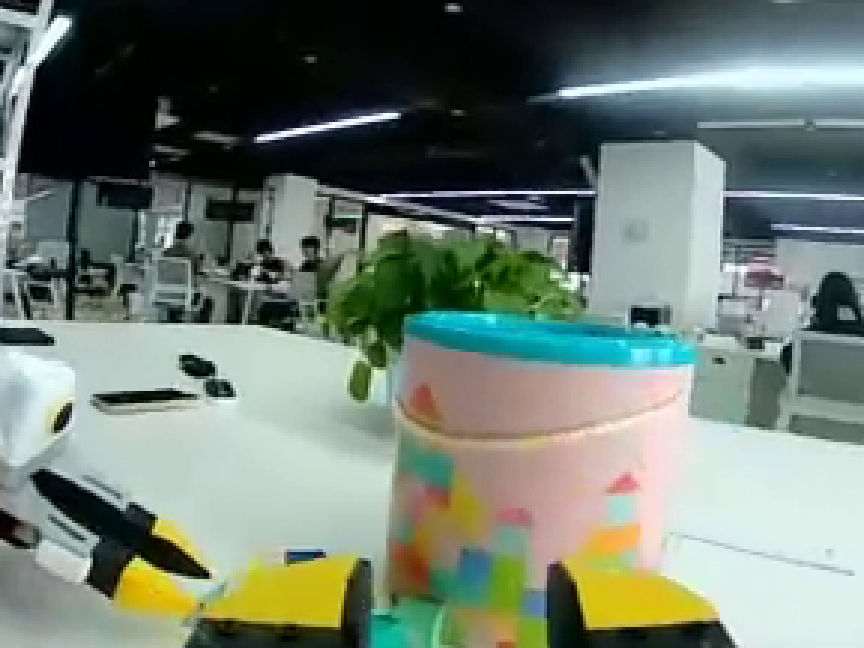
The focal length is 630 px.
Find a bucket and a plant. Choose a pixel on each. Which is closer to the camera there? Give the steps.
Bucket: pixel (521, 464), depth ≈ 33.0 cm
Plant: pixel (432, 285), depth ≈ 77.4 cm
Comparison: 33.0 < 77.4
Closer: bucket
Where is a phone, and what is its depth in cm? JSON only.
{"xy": [147, 401], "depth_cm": 83.6}
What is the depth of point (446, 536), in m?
0.349
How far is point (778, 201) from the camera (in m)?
5.401
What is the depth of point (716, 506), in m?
0.632
